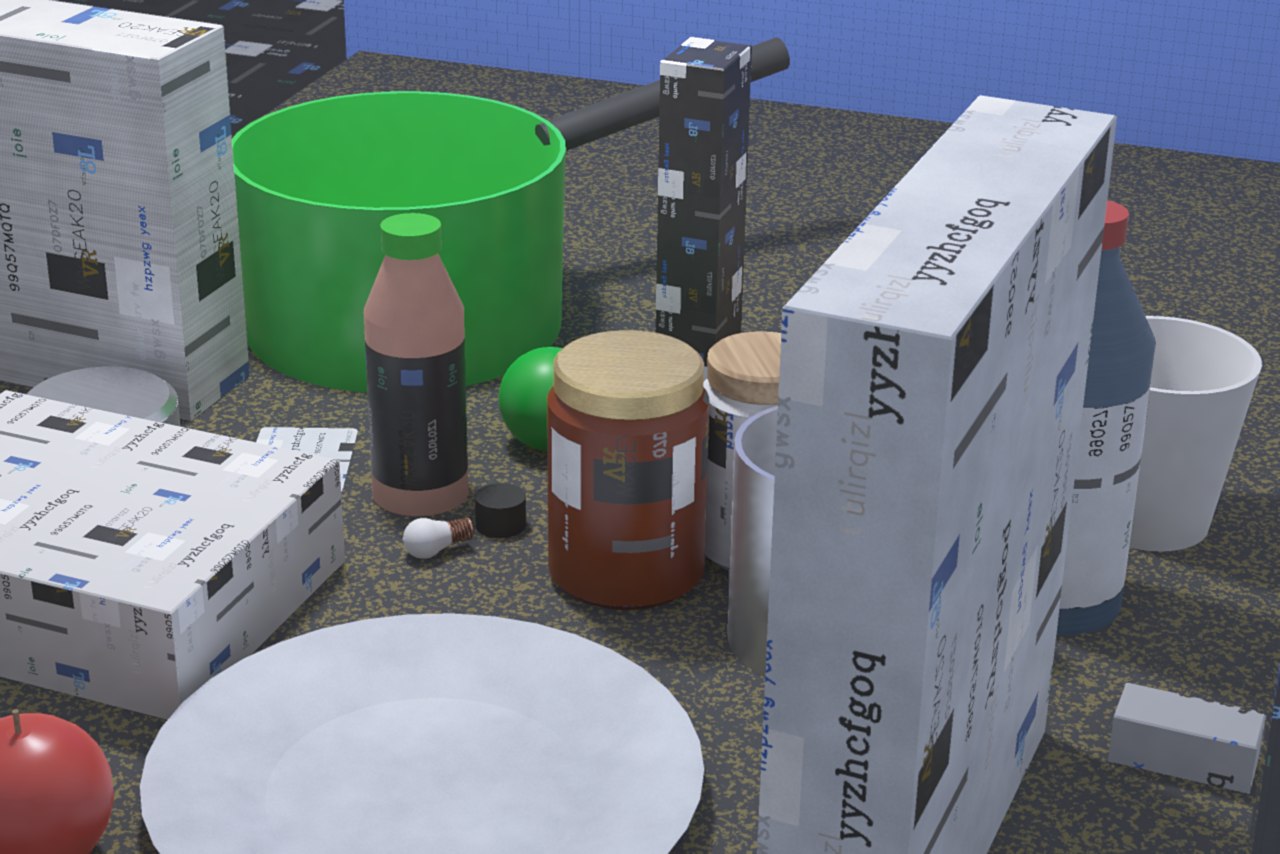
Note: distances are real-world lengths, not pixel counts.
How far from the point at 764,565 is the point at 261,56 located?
3.729 meters

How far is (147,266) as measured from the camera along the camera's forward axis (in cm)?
121.6

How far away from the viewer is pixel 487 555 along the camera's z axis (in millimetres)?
1127

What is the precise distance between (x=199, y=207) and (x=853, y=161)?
57.9 cm

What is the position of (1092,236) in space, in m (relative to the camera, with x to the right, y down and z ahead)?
(0.176, -0.074, 0.865)

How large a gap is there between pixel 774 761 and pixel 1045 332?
0.186 meters

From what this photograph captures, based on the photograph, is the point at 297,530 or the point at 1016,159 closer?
the point at 1016,159

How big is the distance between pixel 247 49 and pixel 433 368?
3613 millimetres

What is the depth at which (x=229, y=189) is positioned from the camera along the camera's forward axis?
124.4cm

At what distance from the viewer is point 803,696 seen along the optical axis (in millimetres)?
760

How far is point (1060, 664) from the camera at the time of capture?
1.045 m

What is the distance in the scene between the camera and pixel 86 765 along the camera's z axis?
881mm

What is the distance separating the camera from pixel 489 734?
0.983 metres

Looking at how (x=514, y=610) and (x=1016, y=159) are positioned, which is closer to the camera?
(x=1016, y=159)

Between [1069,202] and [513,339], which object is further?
[513,339]

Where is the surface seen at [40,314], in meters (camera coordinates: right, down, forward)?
(-0.339, -0.064, 1.261)

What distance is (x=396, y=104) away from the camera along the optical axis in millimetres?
1409

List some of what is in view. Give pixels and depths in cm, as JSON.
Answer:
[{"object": "cap", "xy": [500, 510], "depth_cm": 113.5}, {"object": "box", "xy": [150, 550], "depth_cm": 101.2}]
